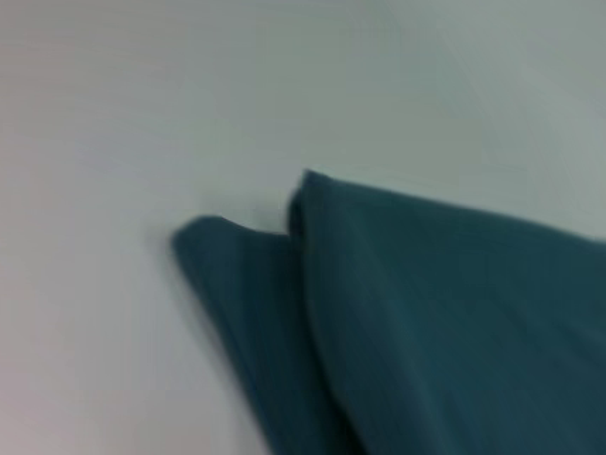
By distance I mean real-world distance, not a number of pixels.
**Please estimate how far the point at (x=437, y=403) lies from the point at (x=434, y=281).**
8.1 centimeters.

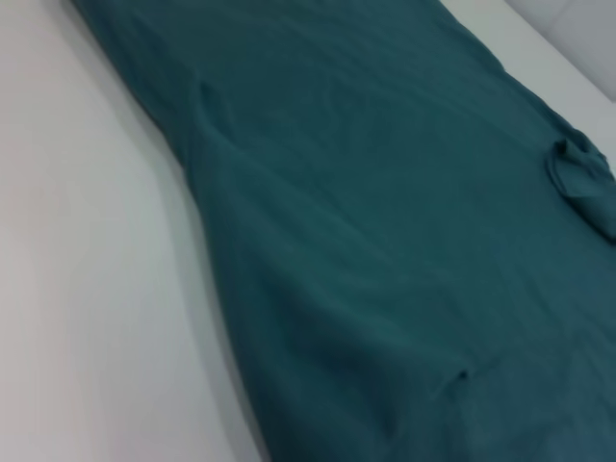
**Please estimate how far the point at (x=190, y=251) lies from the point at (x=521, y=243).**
24.2 centimeters.

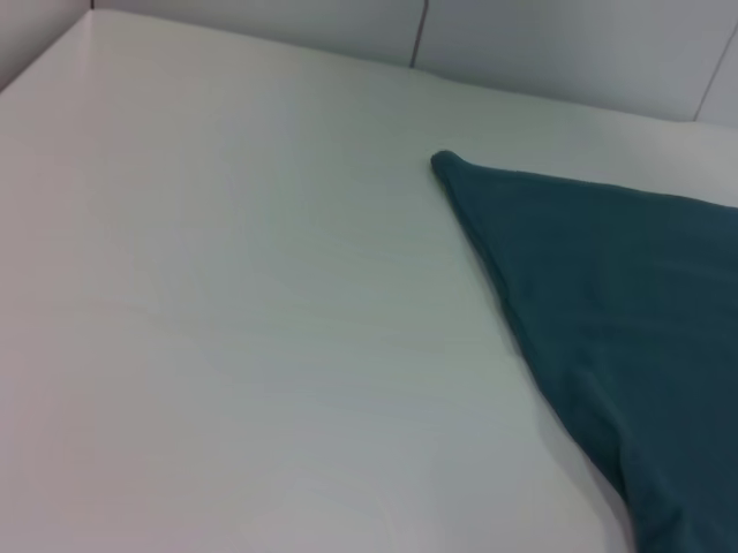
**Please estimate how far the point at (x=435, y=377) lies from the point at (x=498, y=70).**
63.8 centimeters.

